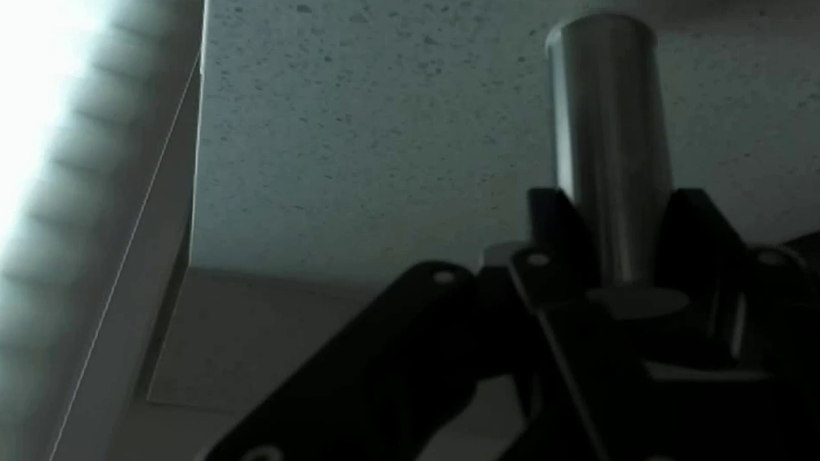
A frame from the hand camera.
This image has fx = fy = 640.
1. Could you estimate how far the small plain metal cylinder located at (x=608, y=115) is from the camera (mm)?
It's about 168 mm away.
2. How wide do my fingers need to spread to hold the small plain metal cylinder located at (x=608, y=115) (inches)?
My estimate is 1.1 in.
